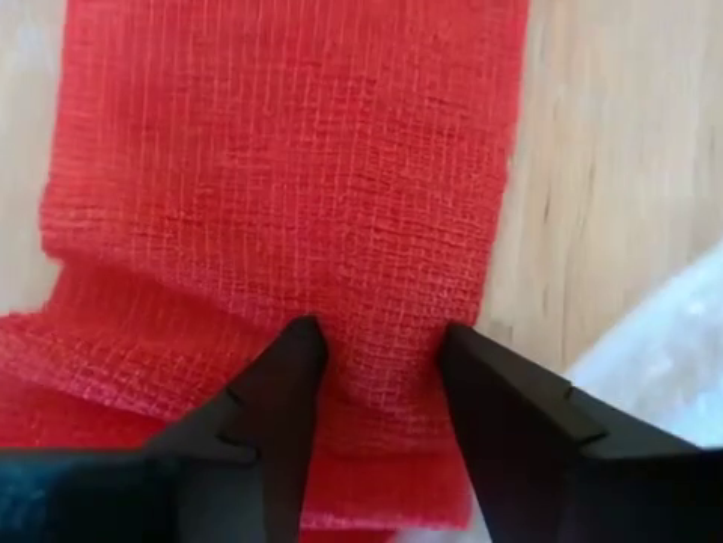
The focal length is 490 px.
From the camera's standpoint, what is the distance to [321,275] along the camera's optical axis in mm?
105

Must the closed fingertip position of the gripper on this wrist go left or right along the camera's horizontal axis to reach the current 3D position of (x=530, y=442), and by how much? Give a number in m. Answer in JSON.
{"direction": "right", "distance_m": 0.019}

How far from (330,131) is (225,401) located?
0.062 metres

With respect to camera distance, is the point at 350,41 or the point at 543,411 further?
the point at 350,41

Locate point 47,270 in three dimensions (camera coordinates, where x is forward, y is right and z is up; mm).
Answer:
(98, -66, 0)

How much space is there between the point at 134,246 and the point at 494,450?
0.079 meters

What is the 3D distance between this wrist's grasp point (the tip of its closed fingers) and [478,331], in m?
0.022

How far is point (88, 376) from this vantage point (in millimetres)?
93

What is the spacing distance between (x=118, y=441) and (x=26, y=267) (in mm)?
41

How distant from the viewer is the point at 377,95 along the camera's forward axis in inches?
4.18

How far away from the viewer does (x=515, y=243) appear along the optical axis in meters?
0.109

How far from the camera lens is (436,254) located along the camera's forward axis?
4.20 inches

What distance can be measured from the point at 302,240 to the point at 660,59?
0.314 feet

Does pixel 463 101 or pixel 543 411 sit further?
pixel 463 101

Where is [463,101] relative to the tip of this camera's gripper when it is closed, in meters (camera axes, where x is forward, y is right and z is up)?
(0.000, 0.019, 0.056)

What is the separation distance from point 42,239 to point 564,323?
112 millimetres

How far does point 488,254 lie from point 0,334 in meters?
0.103

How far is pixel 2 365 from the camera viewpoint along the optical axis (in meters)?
0.093

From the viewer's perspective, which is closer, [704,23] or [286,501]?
[286,501]

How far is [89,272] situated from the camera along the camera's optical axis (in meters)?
0.100

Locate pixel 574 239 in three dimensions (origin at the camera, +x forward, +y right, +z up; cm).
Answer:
(11.1, 4.7, 0.7)

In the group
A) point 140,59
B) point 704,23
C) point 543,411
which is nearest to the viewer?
point 543,411

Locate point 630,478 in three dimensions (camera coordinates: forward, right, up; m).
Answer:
(0.051, 0.027, -0.021)

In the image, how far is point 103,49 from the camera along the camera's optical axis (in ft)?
0.327

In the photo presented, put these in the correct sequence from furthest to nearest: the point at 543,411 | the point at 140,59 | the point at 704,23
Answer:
the point at 704,23 → the point at 140,59 → the point at 543,411

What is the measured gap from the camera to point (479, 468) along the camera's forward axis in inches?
3.41

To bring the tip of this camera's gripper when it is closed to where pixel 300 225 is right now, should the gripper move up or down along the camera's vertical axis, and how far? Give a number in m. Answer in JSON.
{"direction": "up", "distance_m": 0.028}
